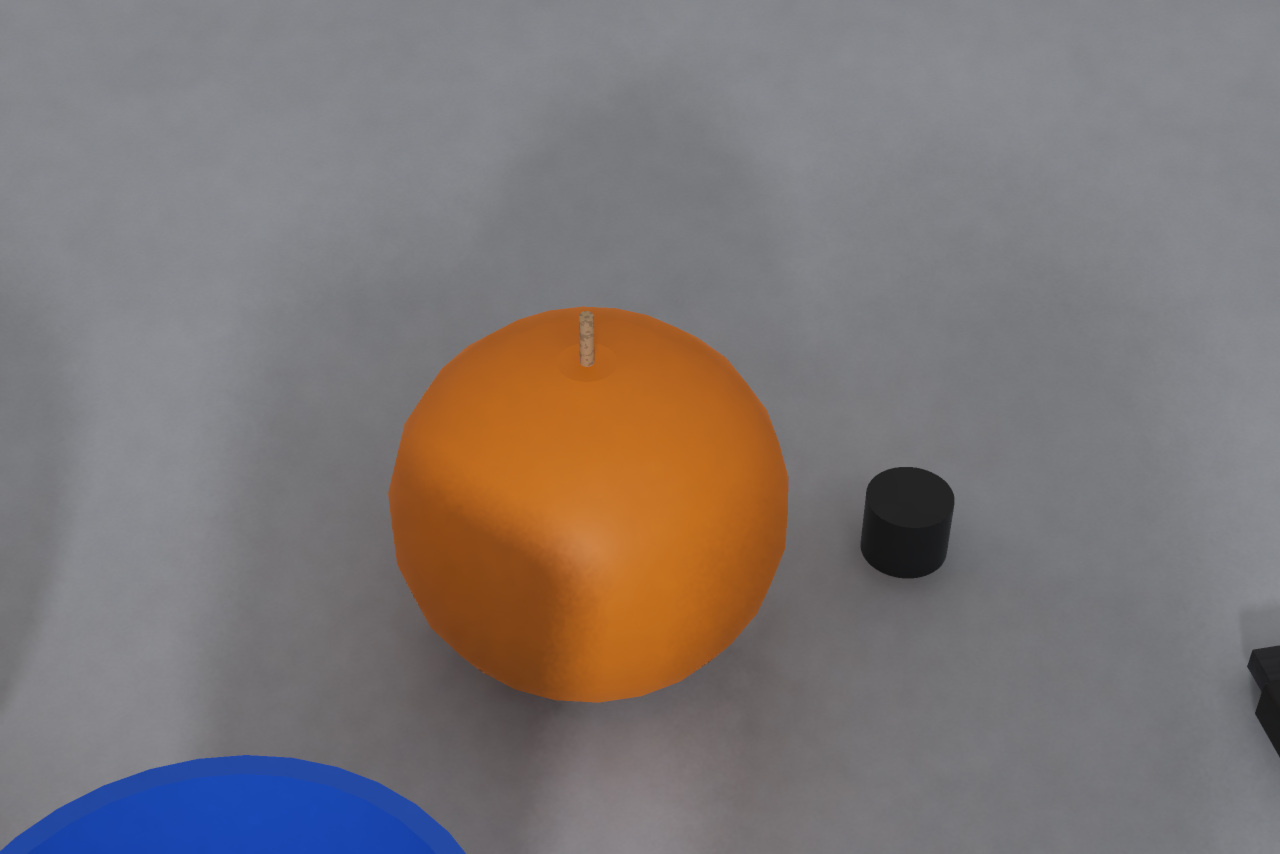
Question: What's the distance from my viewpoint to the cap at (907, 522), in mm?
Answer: 384 mm.

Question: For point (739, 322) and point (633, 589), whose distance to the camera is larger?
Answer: Point (739, 322).

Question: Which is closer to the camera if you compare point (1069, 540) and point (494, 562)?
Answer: Point (494, 562).

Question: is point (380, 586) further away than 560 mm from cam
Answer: Nope.

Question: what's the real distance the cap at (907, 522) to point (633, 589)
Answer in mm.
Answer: 78 mm.

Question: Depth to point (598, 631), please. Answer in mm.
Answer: 330 mm.

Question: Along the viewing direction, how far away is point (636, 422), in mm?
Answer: 330 mm.

